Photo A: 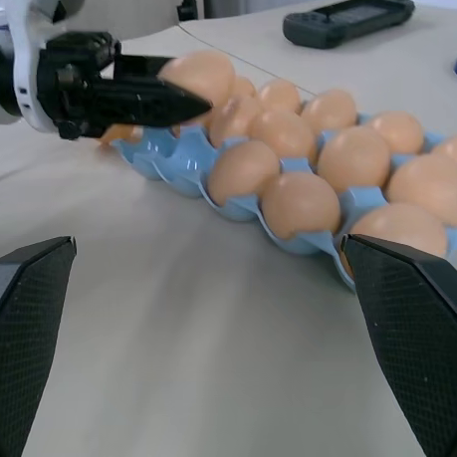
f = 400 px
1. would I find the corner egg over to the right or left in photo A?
right
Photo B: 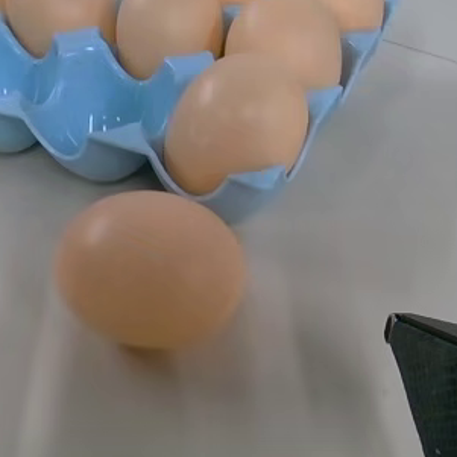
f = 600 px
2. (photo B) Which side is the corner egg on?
left
